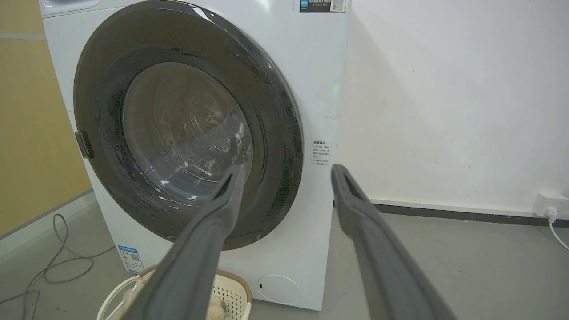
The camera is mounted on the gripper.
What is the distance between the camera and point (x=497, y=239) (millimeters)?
Approximately 820 mm
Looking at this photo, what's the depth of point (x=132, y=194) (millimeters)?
Approximately 492 mm
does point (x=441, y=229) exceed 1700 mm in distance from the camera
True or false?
False
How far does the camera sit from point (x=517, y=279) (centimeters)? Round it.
Approximately 65 cm
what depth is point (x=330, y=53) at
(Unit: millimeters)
Approximately 330 mm
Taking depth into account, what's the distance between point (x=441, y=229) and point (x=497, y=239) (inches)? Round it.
Approximately 8 in
